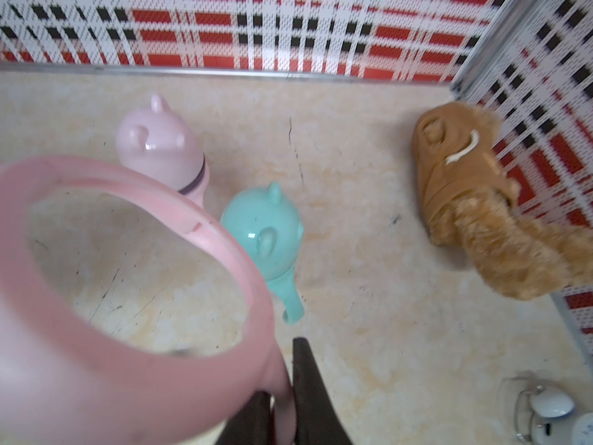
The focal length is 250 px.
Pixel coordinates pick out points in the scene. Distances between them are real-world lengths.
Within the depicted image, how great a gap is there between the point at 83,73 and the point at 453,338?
78.8 centimetres

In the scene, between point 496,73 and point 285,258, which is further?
point 496,73

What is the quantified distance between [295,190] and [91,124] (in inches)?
15.01

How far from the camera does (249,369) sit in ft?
0.232

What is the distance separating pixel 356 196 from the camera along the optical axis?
0.416 m

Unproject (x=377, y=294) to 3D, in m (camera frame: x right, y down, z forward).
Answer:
(0.109, 0.092, 0.350)

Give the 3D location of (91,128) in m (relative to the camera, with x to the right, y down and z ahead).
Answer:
(-0.362, -0.155, 0.412)

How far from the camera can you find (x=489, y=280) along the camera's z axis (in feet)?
0.986

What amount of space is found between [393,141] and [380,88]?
139 mm

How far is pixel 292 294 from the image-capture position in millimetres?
227

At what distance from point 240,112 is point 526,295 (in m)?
0.479

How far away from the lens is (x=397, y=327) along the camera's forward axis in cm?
33.7

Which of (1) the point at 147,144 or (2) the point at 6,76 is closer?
(1) the point at 147,144

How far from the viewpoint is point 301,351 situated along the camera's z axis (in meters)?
0.086

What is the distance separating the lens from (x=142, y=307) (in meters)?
0.304

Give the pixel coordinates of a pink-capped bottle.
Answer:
[156,146]

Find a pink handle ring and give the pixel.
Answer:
(114, 385)

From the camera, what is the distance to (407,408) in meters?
0.300

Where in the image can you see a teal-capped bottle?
(260, 231)

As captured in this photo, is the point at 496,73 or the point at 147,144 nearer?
the point at 147,144
